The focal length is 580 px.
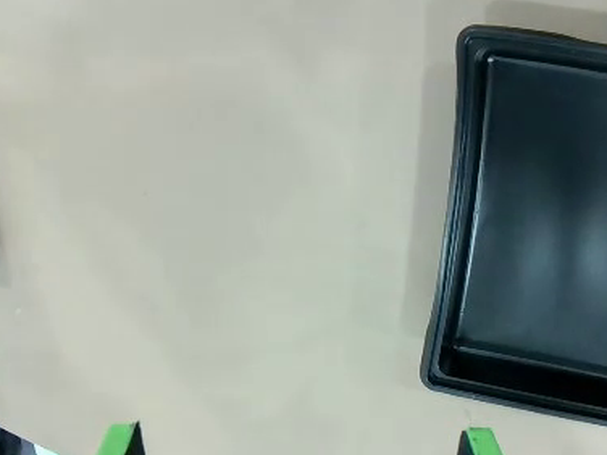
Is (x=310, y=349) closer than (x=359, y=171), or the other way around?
(x=359, y=171)

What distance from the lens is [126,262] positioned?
1.308 feet

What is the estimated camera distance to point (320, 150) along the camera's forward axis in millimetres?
318

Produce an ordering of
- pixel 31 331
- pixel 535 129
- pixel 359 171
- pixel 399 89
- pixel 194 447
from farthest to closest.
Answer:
pixel 31 331 > pixel 194 447 > pixel 359 171 > pixel 399 89 > pixel 535 129

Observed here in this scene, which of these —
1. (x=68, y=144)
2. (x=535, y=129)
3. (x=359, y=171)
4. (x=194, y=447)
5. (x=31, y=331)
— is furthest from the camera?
(x=31, y=331)

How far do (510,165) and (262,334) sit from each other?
192mm

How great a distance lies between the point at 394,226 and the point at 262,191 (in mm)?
81

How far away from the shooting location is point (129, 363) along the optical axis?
43.3 centimetres

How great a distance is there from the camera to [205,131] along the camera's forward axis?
13.41 inches

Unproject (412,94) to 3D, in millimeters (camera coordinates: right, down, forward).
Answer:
(56, -69, 289)

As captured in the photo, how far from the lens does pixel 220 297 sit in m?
0.376

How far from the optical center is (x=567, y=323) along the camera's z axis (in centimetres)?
29.4

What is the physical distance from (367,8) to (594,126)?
0.128 m

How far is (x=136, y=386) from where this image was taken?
440mm

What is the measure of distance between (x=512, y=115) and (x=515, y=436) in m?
0.195

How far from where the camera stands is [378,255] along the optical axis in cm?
32.5

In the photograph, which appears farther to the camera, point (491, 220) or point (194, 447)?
point (194, 447)

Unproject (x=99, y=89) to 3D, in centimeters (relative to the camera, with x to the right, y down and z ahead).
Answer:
(-13.4, -9.3, 36.0)

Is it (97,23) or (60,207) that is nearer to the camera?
(97,23)

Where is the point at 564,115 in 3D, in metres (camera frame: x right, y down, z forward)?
(0.128, -0.057, 0.263)

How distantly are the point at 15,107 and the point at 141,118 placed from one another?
0.123 meters

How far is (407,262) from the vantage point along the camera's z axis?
31.9 centimetres

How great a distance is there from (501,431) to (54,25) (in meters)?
0.398
